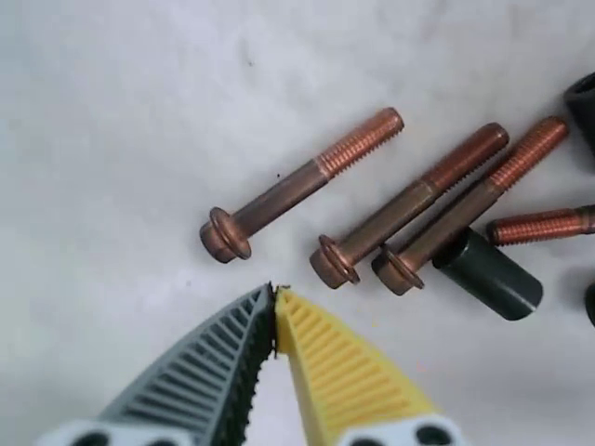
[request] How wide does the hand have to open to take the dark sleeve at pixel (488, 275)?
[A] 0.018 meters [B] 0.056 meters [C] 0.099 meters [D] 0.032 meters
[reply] [A]
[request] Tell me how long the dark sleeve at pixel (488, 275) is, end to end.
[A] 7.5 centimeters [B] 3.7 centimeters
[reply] [B]
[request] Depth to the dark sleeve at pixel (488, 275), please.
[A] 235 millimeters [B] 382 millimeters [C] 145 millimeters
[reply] [C]
